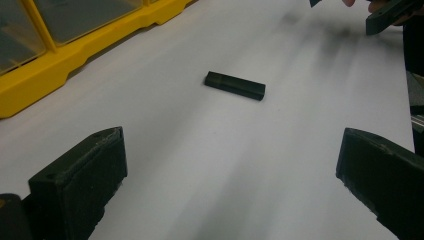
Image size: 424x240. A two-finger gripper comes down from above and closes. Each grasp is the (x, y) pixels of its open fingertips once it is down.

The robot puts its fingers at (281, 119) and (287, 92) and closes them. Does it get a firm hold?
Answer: No

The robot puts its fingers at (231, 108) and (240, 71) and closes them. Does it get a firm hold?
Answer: Yes

